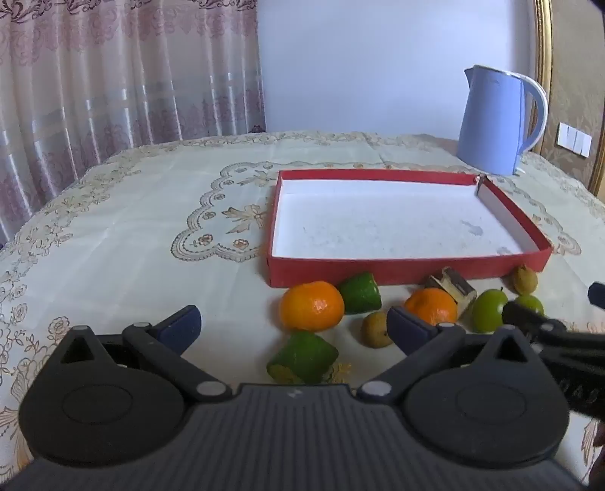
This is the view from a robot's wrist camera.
distance between the surface at 279,51 and the surface at 332,69: 28 centimeters.
measured depth of the surface at 192,39: 83 centimeters.
real distance the surface at 291,240 to the surface at 192,39: 101 centimeters.
Distance (the surface at 172,419, the surface at 168,356): 3 centimeters.
farther from viewpoint the surface at 168,356 vs the surface at 332,69: The surface at 332,69.
sensor-to-surface at 291,240 distance: 30 centimeters.
distant one of the surface at 475,331, the surface at 279,51: The surface at 279,51.
the surface at 172,419 depth: 5 centimeters.
